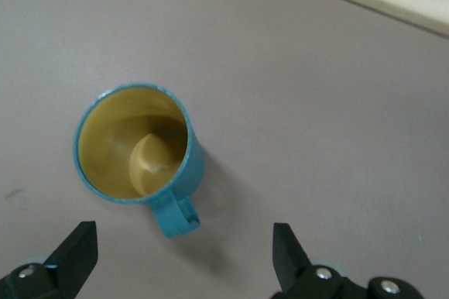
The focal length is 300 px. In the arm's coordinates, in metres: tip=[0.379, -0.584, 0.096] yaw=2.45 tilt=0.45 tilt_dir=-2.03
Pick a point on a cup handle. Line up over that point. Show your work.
Cup handle: pixel (176, 216)
Going straight down, the gripper lands at: (206, 238)
Offset right in the image ≈ -0.009 m
Offset up in the image ≈ 0.014 m
Image right, in the arm's axes = (cos(yaw), sin(yaw)) = (cos(2.45), sin(2.45)) = (-0.770, 0.638)
Image up, in the arm's axes = (-sin(yaw), cos(yaw)) = (-0.638, -0.770)
Move = offset right * image right + offset up * image up = -0.009 * (-0.770, 0.638) + 0.014 * (-0.638, -0.770) = (-0.002, -0.017) m
Target = tip + move = (0.379, -0.584) + (-0.002, -0.017) = (0.377, -0.601) m
Distance to move = sqrt((-0.002)^2 + (-0.017)^2) = 0.017 m
Lined up to begin with (within 0.02 m)? 0.017 < 0.02, so yes
